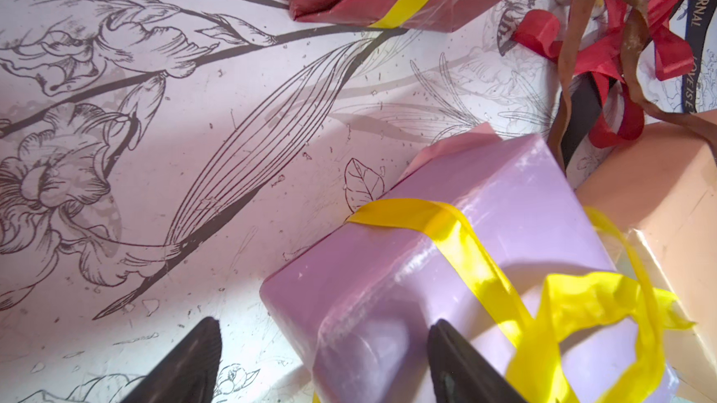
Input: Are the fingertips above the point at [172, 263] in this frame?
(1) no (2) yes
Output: 1
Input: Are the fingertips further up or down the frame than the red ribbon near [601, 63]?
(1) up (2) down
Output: 2
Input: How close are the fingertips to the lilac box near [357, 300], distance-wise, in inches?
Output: 0.7in
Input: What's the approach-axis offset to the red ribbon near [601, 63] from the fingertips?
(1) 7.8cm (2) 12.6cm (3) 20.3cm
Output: 3
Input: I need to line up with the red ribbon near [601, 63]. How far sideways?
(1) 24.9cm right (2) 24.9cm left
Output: 1
